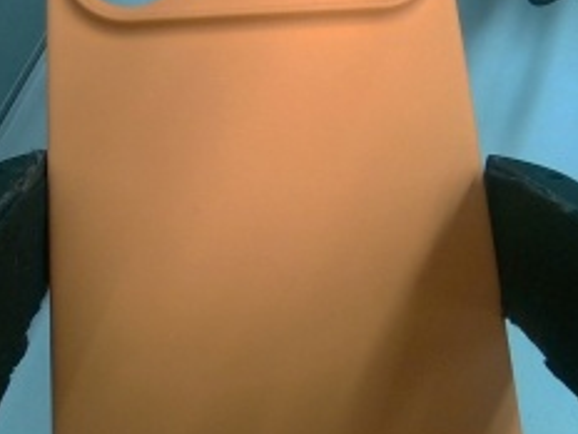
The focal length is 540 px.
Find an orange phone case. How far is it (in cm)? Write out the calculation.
Pixel: (275, 275)
Edges: (49, 152), (475, 147)
Size in pixels = √((475 - 49)² + (152 - 147)²) = 426 px
Actual size ≈ 7.1 cm
Distance from the camera = focal length · actual size / size in pixels = 540 · 7.1 / 426 = 9.0 cm
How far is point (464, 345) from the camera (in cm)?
8.5
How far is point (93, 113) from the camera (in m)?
0.089
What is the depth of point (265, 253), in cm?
8.6
